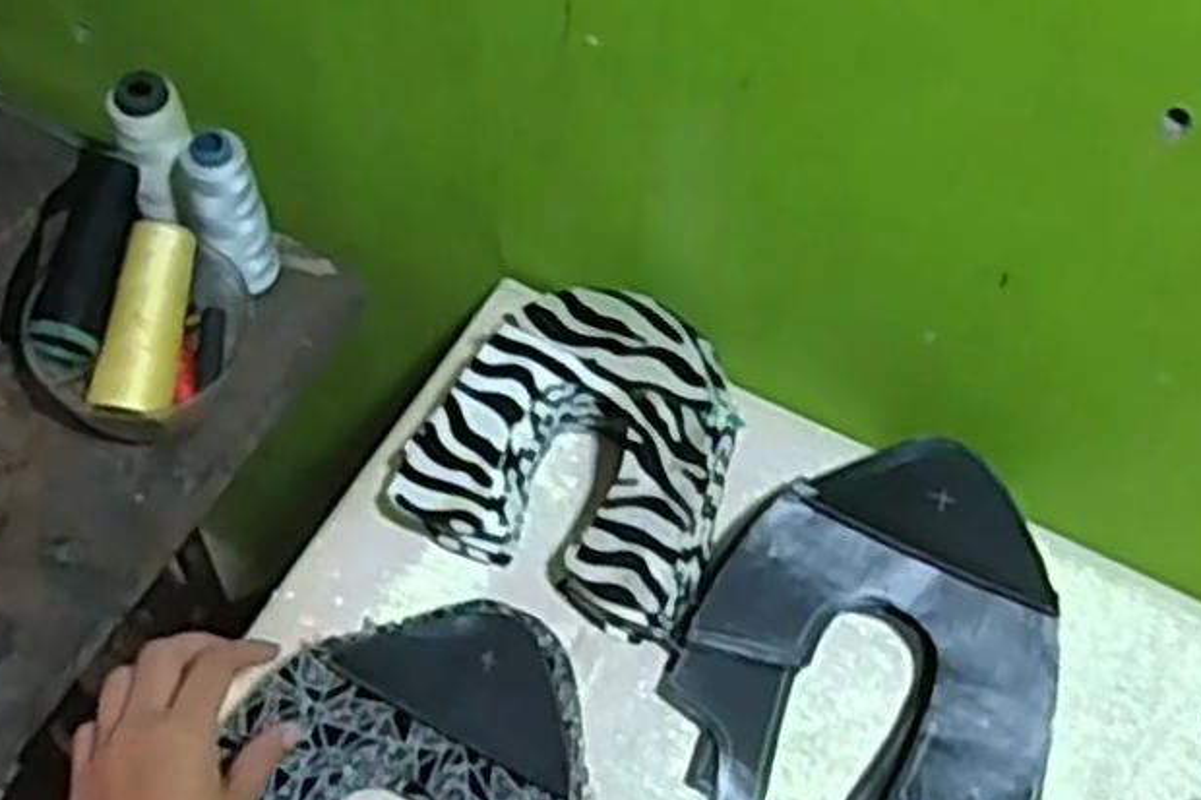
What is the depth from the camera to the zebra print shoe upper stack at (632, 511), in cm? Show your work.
Opposite edges: (425, 413), (710, 555)
Real size parallel to the image plane ≈ 17.6 cm
Size in pixels = sqrt((710 - 425)^2 + (555 - 413)^2) = 318 px
Focal length ≈ 1320 px
Depth = focal length * real size / size in pixels = 1320 * 17.6 / 318 = 73.1 cm
